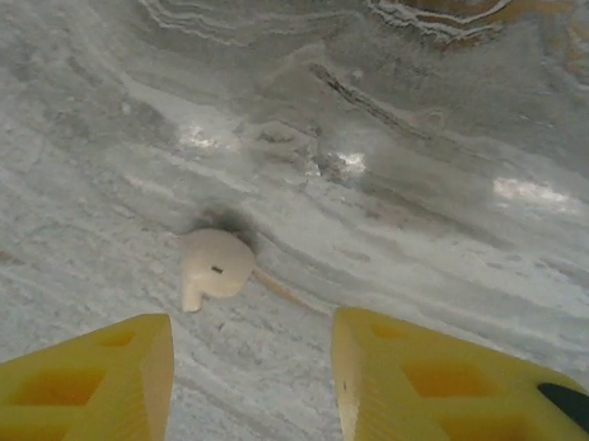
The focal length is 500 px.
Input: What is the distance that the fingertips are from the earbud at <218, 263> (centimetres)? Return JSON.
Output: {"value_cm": 2.4}
